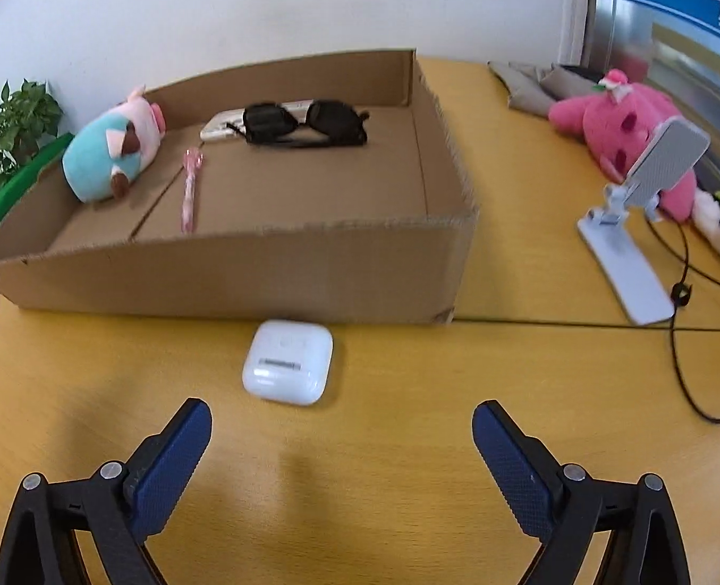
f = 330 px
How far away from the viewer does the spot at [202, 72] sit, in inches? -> about 27.4 in
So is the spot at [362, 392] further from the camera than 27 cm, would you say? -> no
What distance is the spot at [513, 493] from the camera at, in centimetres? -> about 7.2 cm
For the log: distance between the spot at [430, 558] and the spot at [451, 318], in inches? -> about 4.8 in
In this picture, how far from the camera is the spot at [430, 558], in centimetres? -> about 10.7 cm
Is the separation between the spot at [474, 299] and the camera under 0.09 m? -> no
